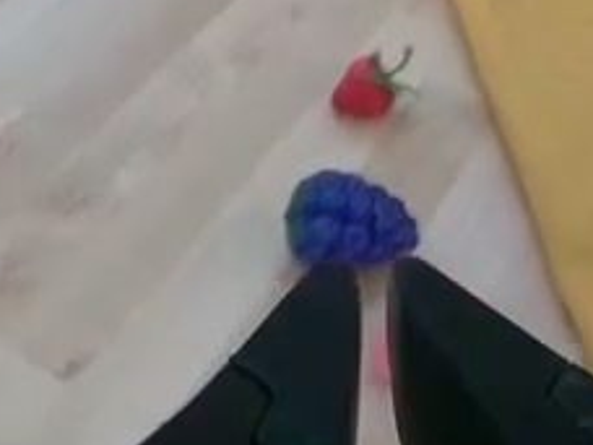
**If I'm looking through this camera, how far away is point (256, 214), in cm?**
43.1cm

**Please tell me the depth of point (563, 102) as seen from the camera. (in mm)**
463mm

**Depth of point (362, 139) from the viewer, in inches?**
18.1in

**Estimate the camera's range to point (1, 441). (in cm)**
36.3cm

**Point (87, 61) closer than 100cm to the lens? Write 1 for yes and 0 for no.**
1

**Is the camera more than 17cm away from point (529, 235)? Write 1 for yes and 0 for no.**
1

